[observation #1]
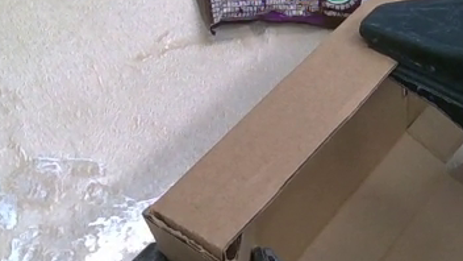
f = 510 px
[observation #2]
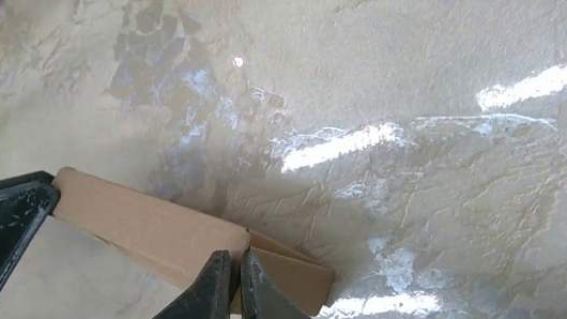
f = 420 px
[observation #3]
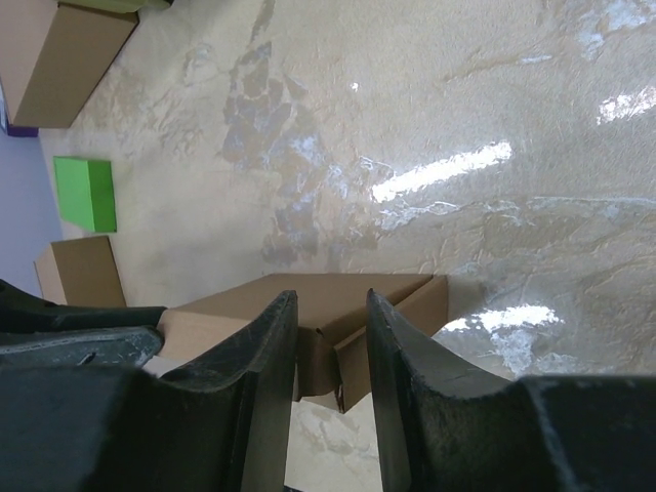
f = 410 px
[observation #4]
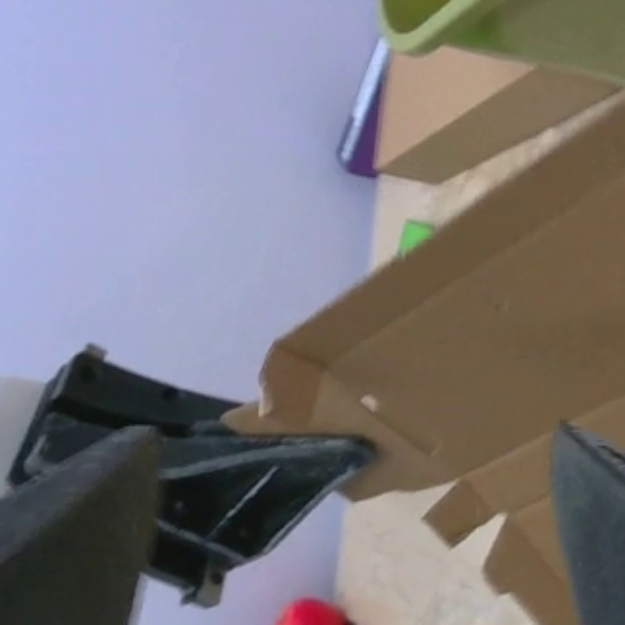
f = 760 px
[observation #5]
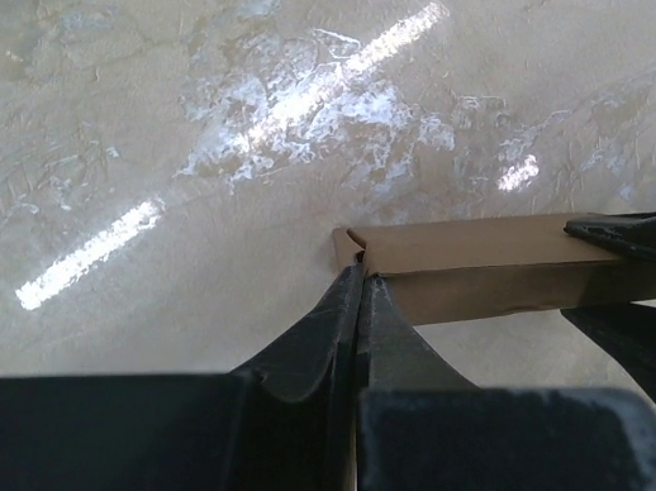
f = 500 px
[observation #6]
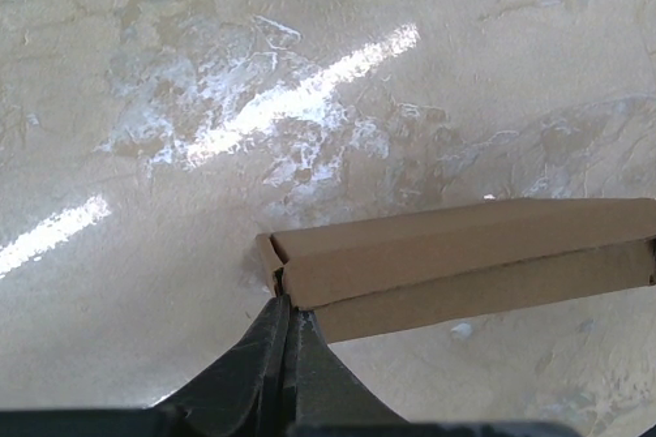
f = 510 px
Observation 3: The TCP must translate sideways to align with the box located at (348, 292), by 0.7 centimetres to the right.
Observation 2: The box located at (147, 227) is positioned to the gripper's left.
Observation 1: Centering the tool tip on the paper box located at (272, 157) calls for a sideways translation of 1.6 centimetres to the right.
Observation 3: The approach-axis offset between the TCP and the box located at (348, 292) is 2.3 centimetres.
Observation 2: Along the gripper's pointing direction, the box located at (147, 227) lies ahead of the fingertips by 2.4 centimetres.
